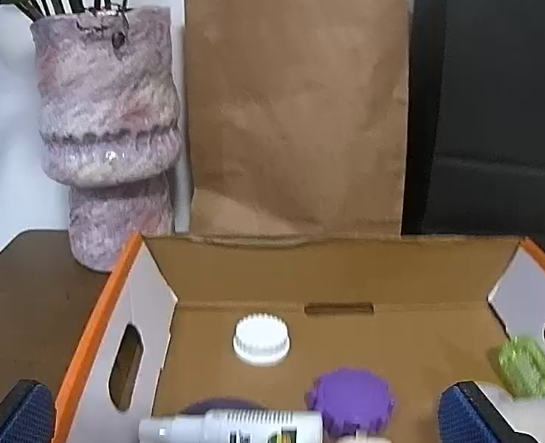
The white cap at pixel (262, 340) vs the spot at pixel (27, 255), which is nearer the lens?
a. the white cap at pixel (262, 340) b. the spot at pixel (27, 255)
a
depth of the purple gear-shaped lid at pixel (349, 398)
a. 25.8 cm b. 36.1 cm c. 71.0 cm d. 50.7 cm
a
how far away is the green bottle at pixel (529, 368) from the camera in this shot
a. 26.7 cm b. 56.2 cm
a
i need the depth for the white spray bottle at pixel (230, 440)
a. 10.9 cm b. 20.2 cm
b
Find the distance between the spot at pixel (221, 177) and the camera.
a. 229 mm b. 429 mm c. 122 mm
b
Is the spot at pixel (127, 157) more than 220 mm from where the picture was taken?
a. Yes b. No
a
